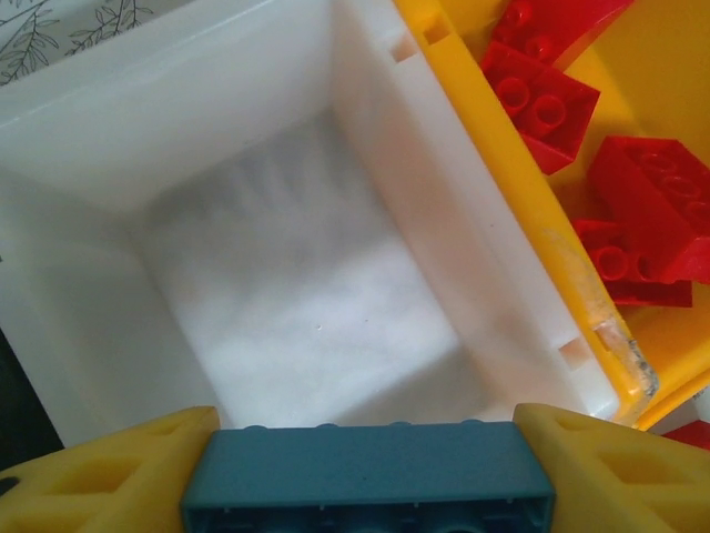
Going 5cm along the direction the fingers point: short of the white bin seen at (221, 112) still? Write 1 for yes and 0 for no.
1
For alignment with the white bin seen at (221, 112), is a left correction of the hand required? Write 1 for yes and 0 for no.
1
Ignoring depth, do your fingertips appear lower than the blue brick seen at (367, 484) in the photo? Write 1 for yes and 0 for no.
0.
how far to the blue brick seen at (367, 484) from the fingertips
2.8cm.
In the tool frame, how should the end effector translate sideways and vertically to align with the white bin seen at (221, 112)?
Left 4.9cm and up 5.5cm.
